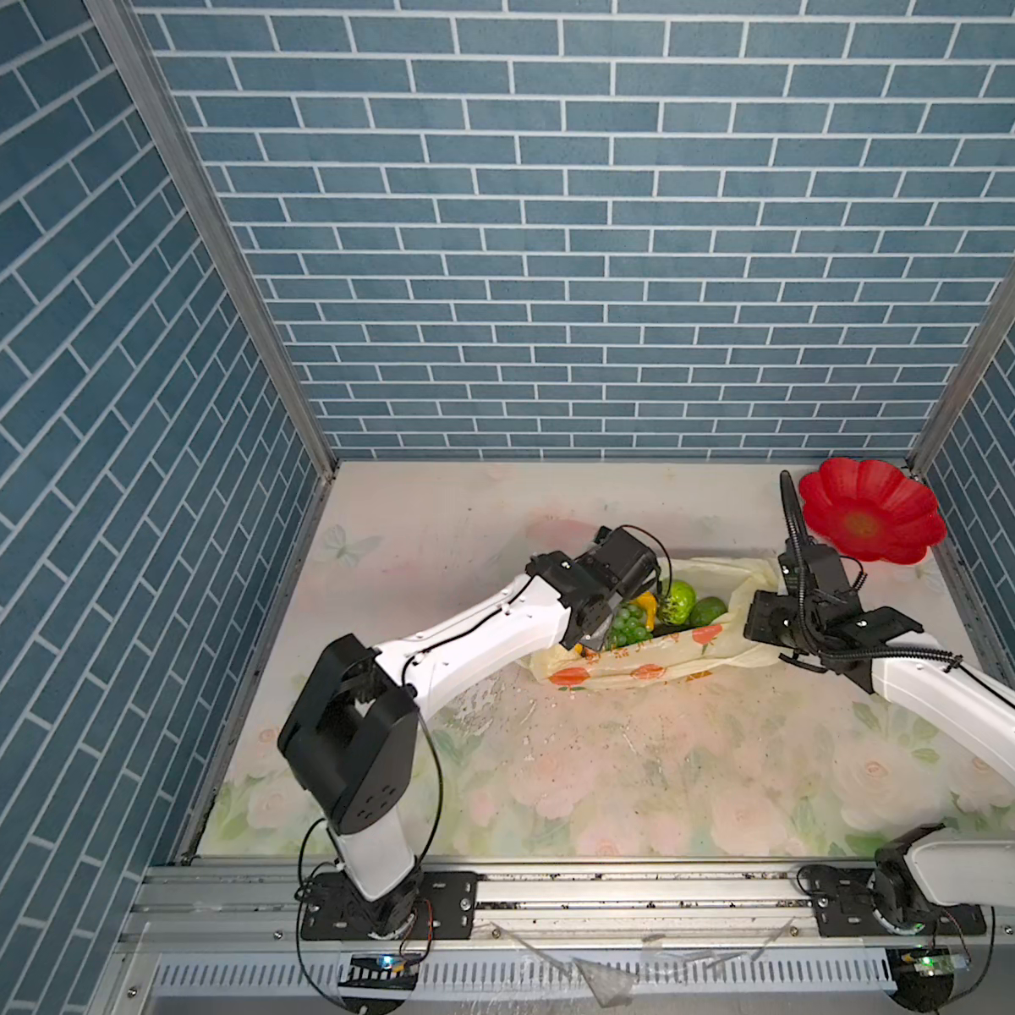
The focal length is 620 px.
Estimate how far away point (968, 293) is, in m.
1.00
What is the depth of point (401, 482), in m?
1.22
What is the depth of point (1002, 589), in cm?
103.5
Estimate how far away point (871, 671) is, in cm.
60.2
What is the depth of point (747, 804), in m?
0.84
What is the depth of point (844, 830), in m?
0.82
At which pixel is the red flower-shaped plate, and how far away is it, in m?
(875, 511), 1.169 m
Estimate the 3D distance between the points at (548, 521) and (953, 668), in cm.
72.8
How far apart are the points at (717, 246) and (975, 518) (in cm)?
65.8
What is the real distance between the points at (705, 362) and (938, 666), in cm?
68.2
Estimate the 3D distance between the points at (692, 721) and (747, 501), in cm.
45.5
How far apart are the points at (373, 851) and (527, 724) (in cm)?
34.4
